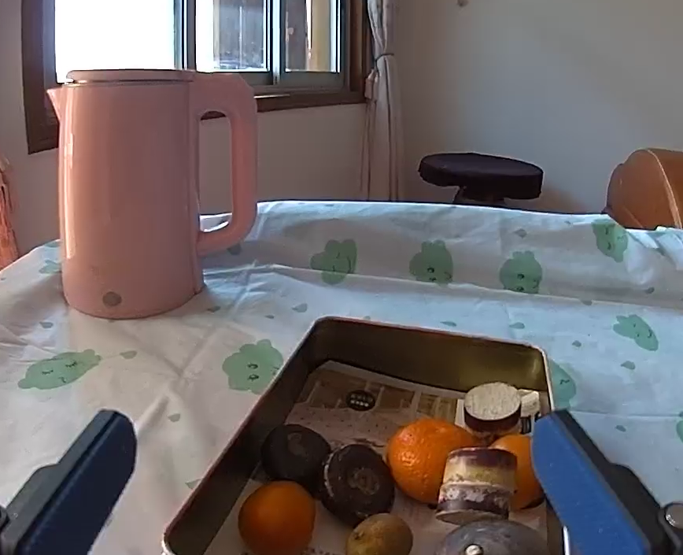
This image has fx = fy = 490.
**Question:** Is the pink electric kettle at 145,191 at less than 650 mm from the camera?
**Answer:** Yes

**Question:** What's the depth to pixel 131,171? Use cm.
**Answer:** Roughly 36.5 cm

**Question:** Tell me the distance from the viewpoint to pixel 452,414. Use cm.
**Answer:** Roughly 29.1 cm

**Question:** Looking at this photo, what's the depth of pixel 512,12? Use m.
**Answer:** Roughly 2.178 m

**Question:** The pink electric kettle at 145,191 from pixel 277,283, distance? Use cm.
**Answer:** Roughly 15.3 cm

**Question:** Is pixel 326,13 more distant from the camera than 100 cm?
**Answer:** Yes

